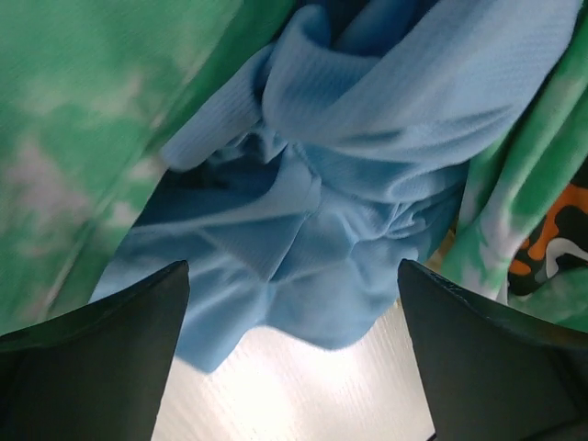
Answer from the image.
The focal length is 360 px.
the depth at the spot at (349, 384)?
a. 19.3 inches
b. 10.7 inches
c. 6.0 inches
b
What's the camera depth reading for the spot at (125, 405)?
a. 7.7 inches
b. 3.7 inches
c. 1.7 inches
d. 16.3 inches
b
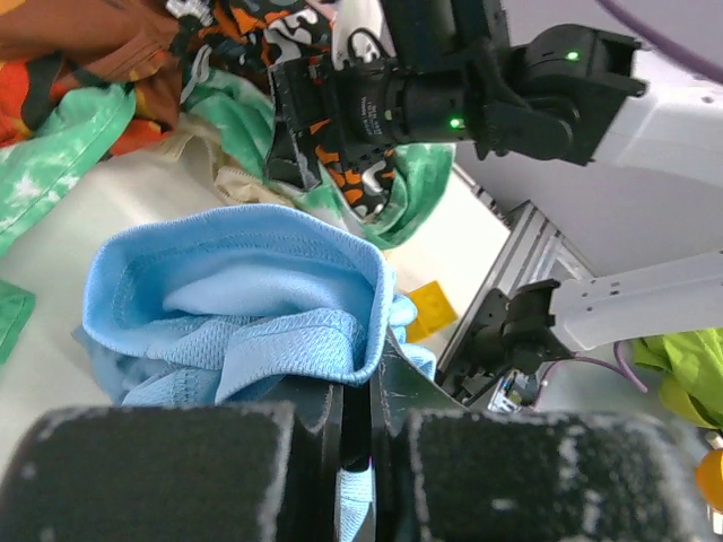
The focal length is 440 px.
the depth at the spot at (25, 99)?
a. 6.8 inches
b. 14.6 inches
b
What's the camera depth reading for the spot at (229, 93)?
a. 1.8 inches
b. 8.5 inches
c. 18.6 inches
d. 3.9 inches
c
